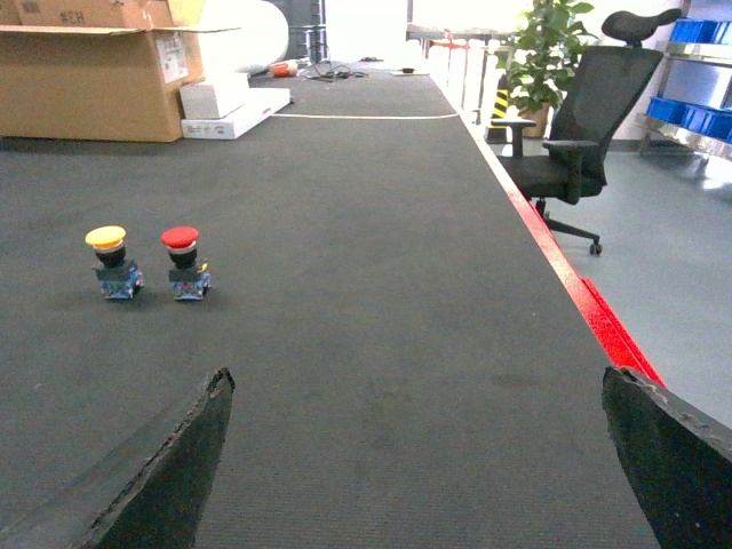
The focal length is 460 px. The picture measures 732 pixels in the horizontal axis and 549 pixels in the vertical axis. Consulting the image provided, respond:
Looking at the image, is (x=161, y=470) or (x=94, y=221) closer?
(x=161, y=470)

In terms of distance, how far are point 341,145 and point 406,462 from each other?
0.910 metres

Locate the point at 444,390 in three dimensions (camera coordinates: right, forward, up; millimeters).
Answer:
(62, 405, -93)

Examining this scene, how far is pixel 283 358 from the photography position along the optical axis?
43.9cm

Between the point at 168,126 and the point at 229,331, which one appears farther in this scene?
the point at 168,126

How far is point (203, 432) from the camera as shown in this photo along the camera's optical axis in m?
0.085

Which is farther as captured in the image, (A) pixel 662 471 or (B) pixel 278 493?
(B) pixel 278 493

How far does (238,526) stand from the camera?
11.74 inches

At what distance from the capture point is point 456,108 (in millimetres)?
1541

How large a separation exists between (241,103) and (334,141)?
0.333 m

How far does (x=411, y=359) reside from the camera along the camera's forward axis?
441 millimetres

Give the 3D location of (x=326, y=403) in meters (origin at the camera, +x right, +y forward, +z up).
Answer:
(-0.039, 0.389, -0.100)

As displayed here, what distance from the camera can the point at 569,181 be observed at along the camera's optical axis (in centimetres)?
202.4

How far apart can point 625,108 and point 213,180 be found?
70.76 inches

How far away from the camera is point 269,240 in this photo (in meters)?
0.670

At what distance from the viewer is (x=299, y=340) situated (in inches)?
18.23

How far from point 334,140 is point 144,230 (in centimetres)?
60.3
